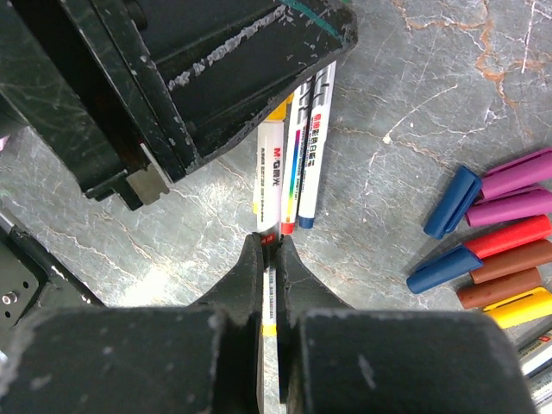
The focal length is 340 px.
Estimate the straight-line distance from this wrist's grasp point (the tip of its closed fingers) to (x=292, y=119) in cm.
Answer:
8.2

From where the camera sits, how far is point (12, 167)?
266 millimetres

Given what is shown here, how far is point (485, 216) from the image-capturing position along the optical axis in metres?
0.18

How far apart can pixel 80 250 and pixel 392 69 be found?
259 mm

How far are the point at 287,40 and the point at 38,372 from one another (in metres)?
0.10

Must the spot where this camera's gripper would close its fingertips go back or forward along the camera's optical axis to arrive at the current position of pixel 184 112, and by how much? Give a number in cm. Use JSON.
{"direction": "back", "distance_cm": 5.5}

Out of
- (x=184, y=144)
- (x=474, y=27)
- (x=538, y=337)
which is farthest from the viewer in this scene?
(x=538, y=337)

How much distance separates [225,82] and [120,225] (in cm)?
19.0

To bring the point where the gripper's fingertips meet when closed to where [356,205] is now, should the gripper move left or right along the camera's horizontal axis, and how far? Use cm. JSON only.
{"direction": "right", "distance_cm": 5.1}

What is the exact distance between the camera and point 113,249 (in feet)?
0.84

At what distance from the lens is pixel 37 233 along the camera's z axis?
274 mm

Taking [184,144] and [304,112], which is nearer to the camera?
[184,144]

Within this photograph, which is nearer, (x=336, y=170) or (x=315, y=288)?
(x=315, y=288)

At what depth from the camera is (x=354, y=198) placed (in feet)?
0.67

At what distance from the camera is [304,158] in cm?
20.1

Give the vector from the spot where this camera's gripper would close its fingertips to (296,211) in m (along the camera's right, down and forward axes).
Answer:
(0.014, -0.015, 0.058)

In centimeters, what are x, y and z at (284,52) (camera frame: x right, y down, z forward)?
(0.3, -4.9, 10.6)

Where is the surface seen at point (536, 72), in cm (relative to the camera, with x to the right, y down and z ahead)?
(13.1, -6.8, 16.8)

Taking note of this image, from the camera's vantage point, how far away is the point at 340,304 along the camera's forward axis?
0.258 ft

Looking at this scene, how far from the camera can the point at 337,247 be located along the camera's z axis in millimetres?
212

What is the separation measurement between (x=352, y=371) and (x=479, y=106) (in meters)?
0.19

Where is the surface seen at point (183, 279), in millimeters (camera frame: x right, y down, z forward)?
(-68, 53, 247)

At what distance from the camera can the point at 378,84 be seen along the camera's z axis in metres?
0.19

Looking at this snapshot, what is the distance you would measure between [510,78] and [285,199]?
13.4 cm

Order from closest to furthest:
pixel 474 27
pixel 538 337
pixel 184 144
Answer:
1. pixel 184 144
2. pixel 474 27
3. pixel 538 337

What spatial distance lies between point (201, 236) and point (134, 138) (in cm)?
15.9
